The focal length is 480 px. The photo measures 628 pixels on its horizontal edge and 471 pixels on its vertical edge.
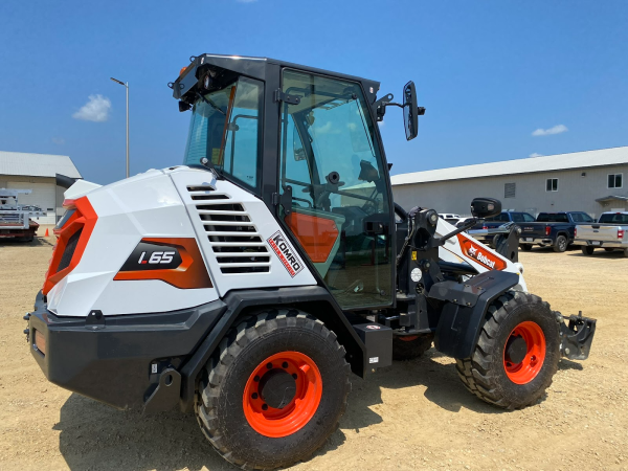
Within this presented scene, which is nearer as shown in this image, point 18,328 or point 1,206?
point 18,328

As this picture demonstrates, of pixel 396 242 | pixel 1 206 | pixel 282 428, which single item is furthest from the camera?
pixel 1 206

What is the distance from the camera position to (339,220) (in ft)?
12.1

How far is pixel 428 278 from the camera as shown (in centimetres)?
438

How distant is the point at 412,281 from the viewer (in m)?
4.22

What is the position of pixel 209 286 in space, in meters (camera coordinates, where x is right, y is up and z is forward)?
(-0.66, -0.32, 3.04)

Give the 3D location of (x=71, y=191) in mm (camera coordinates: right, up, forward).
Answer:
(-1748, 321, 3449)

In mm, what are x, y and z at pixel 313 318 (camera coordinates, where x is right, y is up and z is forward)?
(-4, -577, 3318)

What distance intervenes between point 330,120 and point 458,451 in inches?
103

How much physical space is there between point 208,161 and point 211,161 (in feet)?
0.12

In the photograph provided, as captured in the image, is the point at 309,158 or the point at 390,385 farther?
the point at 390,385

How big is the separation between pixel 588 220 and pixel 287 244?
22.1 m

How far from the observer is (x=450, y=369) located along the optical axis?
17.1 ft

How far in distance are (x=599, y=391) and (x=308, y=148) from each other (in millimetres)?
3605

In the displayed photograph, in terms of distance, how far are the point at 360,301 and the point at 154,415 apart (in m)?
1.95

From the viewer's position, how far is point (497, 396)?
398cm

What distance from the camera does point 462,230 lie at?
14.0 feet

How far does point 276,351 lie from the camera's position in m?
3.09

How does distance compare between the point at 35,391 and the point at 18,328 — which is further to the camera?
the point at 18,328

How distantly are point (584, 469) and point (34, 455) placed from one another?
3746mm

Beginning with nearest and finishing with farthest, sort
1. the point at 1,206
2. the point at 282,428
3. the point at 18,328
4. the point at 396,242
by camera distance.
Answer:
the point at 282,428 → the point at 396,242 → the point at 18,328 → the point at 1,206

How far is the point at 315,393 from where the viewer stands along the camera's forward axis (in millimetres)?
3283

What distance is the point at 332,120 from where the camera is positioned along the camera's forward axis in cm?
372
